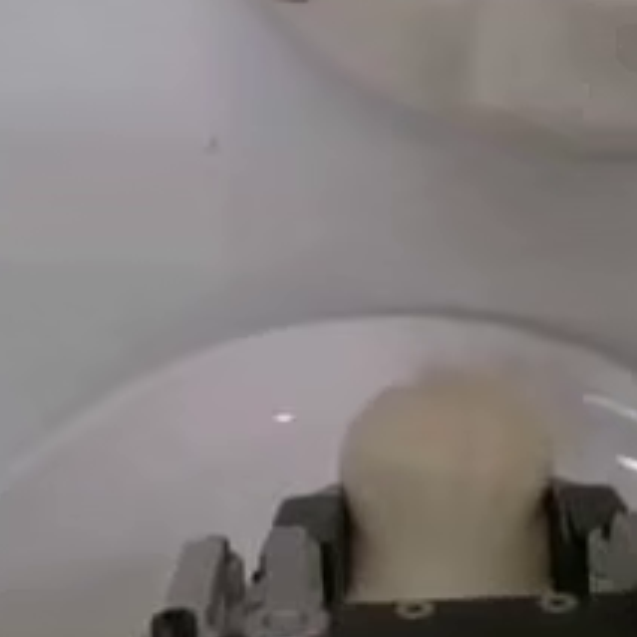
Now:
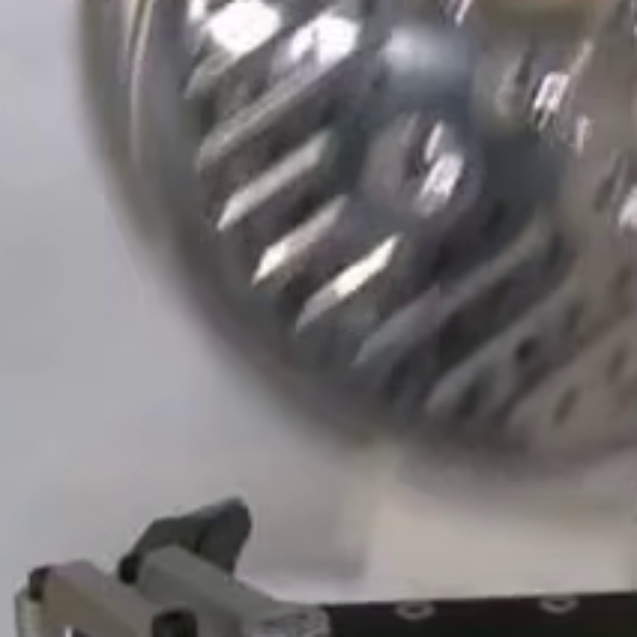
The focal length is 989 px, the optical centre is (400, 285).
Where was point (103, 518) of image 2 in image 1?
[88, 273]
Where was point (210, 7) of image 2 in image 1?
out of view
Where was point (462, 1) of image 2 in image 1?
out of view
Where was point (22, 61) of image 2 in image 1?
out of view
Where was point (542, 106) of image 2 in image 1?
out of view
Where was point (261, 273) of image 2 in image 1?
out of view
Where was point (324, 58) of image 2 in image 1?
out of view
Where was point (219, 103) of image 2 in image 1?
out of view
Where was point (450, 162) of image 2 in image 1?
out of view
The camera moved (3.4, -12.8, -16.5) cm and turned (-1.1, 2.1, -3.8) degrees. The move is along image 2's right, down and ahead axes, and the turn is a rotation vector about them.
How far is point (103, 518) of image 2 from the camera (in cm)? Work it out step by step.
Match in image 1: (88, 273)
Lens distortion: small
Corrected for the turn = (88, 273) rotated by (1.1, -2.1, 3.8) degrees = (50, 232)
Parallax in y = 232 - 518 = -286 px
Pixels from centre = 232 - 285 = -53 px
Depth = (focal length * move down - pixels from centre * move ahead) / parallax = (989 * (-12.8) - (-53) * (-16.5)) / (-286) = (-12659.2 - 874.5) / (-286) = -13533.7 / (-286) = 47.3 cm
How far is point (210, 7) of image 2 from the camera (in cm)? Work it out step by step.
Match in image 1: out of view, so can't triangulate
Estimated depth: about 36.5 cm
